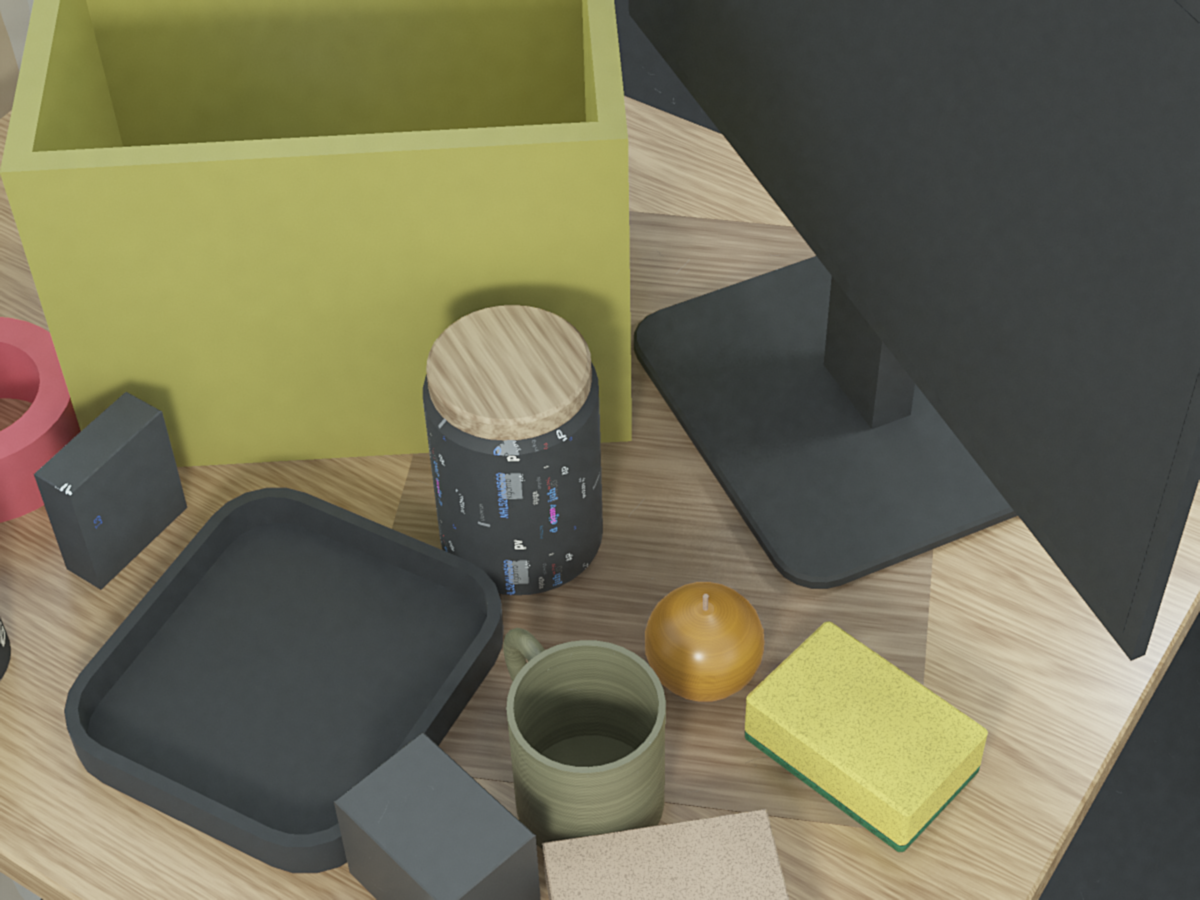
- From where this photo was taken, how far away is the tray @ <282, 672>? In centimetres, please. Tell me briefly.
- Close to 105.6 centimeters.
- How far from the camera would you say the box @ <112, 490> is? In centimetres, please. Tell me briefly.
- Maybe 106.7 centimeters.
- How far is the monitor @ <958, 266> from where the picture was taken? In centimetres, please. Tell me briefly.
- 96.2 centimeters.
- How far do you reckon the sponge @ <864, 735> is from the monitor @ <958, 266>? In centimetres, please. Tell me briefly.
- Just about 22.6 centimeters.
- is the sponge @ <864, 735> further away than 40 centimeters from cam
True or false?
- true
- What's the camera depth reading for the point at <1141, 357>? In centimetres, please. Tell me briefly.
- I'd estimate 83.9 centimeters.
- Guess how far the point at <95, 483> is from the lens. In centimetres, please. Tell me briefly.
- The depth is 105.2 centimeters.
